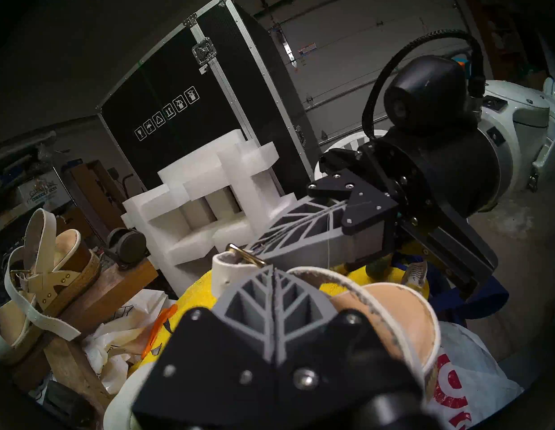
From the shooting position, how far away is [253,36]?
0.906 meters

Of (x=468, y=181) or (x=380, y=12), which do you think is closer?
(x=468, y=181)

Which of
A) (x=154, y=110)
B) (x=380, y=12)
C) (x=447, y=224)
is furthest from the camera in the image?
(x=380, y=12)

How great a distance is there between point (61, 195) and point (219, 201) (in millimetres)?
1648

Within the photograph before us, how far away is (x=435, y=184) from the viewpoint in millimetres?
118

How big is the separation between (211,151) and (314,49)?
7.852ft

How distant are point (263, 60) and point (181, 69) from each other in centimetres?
42.0

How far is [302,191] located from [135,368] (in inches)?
39.78

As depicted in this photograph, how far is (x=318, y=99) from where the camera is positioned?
9.003 ft

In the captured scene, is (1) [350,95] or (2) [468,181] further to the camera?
(1) [350,95]

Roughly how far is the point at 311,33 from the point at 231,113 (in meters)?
2.304

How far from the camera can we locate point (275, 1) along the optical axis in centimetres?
220.0

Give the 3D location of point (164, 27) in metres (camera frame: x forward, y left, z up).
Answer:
(2.269, 1.425, 2.368)

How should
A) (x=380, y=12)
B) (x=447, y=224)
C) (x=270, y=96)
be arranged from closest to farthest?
(x=447, y=224) < (x=270, y=96) < (x=380, y=12)

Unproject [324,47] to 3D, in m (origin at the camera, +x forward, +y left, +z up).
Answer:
(2.462, -0.584, 2.073)

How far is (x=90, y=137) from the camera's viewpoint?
2.344 meters

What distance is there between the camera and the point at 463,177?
118 millimetres

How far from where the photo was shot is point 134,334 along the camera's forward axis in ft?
0.901

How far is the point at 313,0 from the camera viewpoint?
7.204 ft

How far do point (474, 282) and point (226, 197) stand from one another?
3.553 ft

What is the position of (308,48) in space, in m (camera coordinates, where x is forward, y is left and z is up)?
(2.496, -0.386, 2.084)

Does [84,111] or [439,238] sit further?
[84,111]

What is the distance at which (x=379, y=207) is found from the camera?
0.128 m
